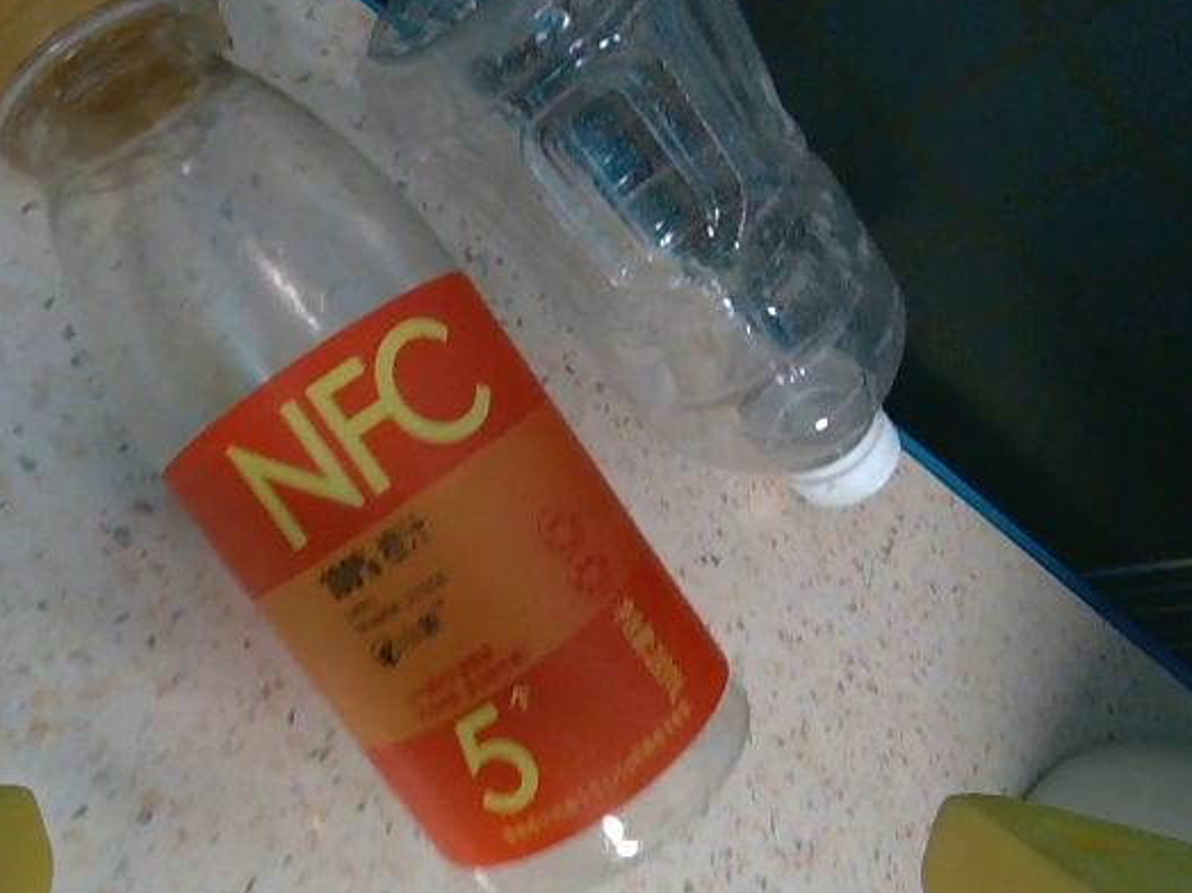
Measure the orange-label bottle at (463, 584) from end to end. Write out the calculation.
True size ≈ 7.4 cm
Opposite edges: (301, 357), (619, 802)
Size in pixels = √((619 − 301)² + (802 − 357)²) = 547 px
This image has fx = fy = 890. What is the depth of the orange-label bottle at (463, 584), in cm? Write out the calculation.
Depth = focal length × true size / size in pixels = 890 × 7.4 / 547 = 12.0 cm
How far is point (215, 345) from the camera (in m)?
0.12
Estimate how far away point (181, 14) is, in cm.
13.1
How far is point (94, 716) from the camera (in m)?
0.14
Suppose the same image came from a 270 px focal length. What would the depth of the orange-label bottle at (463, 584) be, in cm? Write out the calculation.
Depth = focal length × true size / size in pixels = 270 × 7.4 / 547 = 3.7 cm
